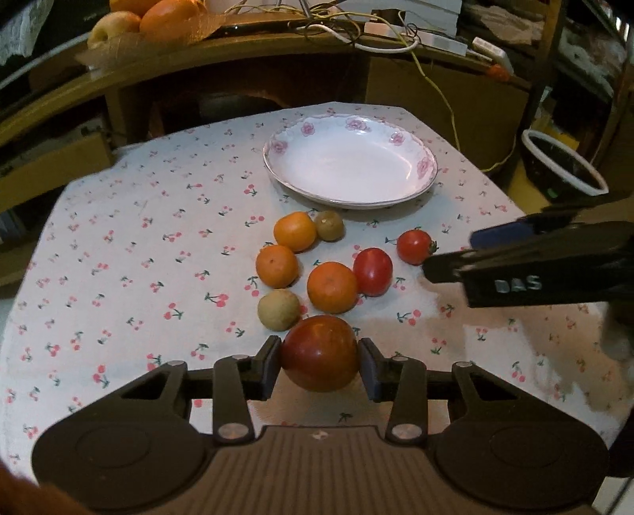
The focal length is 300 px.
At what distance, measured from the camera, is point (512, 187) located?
60.3 centimetres

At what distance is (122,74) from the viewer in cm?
25.4

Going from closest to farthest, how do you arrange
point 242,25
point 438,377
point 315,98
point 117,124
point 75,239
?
point 438,377 → point 75,239 → point 117,124 → point 242,25 → point 315,98

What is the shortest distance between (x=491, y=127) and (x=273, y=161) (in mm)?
555

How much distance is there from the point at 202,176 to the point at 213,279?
15.2 centimetres

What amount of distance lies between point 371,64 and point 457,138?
24.1 centimetres

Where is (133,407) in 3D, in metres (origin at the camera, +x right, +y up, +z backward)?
(-0.049, -0.035, -0.061)

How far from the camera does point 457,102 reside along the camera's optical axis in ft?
1.53

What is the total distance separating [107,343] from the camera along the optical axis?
0.18m

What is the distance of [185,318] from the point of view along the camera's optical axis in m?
0.20

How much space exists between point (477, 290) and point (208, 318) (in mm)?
176

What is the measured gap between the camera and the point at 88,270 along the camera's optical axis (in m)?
0.22

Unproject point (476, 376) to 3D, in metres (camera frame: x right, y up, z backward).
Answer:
(0.052, -0.034, -0.083)

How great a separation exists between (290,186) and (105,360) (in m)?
0.21

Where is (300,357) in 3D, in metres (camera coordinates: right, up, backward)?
(-0.009, -0.039, -0.135)

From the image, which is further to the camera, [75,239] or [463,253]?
[75,239]

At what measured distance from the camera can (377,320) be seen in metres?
0.21

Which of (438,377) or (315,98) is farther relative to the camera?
(315,98)

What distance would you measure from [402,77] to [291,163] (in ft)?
1.00

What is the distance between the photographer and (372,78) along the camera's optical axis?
1.365ft

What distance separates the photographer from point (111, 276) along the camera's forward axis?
0.22m

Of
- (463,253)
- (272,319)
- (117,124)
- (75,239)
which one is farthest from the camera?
(117,124)
